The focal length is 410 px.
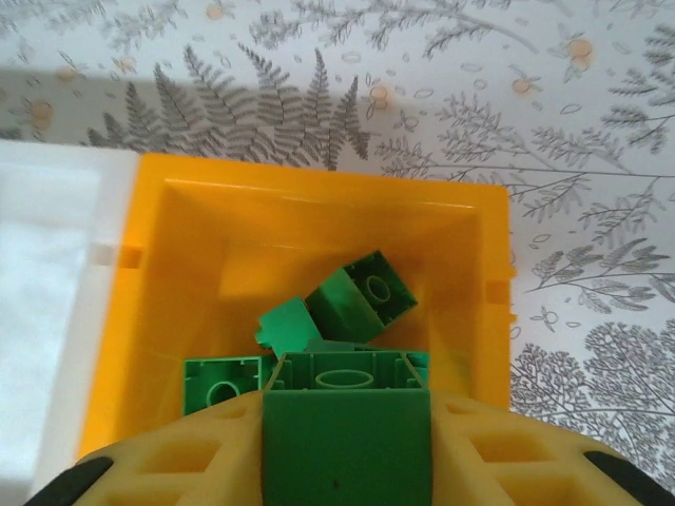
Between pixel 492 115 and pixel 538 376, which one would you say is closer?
pixel 538 376

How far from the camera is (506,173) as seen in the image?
0.215 metres

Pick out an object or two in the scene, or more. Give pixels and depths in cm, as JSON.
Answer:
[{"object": "yellow-orange bin", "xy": [316, 216], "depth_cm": 14.5}]

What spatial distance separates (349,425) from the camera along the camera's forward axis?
7.5 cm

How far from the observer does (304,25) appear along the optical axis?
233 millimetres

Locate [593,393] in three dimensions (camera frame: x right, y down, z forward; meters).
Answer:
(0.119, 0.067, 0.192)

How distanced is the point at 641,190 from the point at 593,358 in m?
0.093

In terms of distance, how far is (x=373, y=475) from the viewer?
0.075 metres

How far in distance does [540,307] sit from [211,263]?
0.513 feet

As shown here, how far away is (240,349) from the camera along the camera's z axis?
0.191 metres

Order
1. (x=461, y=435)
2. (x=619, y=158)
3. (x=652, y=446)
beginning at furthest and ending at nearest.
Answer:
(x=619, y=158) > (x=652, y=446) > (x=461, y=435)

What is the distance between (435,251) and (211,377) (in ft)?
0.330

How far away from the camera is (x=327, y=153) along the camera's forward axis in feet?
0.712

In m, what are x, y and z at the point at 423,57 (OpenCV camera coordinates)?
(0.046, -0.109, 0.230)

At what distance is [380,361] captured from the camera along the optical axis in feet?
0.316

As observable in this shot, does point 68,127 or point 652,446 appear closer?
point 652,446

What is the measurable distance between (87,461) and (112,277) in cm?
7.1

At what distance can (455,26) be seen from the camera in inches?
9.21
